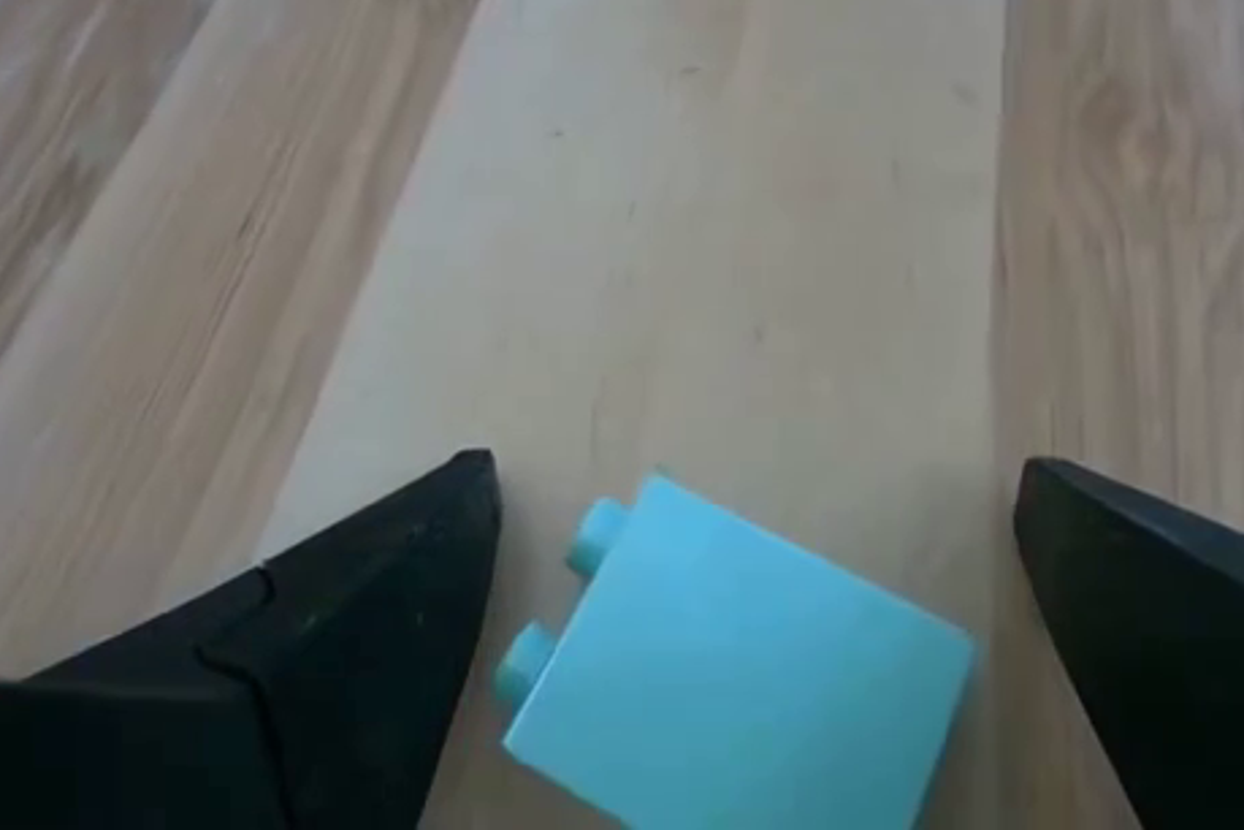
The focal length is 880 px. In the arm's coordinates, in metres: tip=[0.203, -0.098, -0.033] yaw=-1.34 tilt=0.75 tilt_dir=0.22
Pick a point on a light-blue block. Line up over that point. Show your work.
Light-blue block: pixel (814, 717)
Spot straight below the gripper: (772, 503)
Gap right in the image ≈ 0.001 m
Gap up in the image ≈ -0.025 m
Image right, in the arm's axes = (cos(yaw), sin(yaw)) = (cos(-1.34), sin(-1.34)) = (0.229, -0.973)
Image up, in the arm's axes = (-sin(yaw), cos(yaw)) = (0.973, 0.229)
Move = gap right · image right + gap up · image up = 0.001 · (0.229, -0.973) + (-0.025) · (0.973, 0.229) = (-0.024, -0.007) m
Goal = tip + move = (0.203, -0.098) + (-0.024, -0.007) = (0.179, -0.105) m
Distance to move = √((-0.024)² + (-0.007)²) = 0.025 m
Lined up already (within 0.02 m)? 0.025 ≥ 0.02, so no
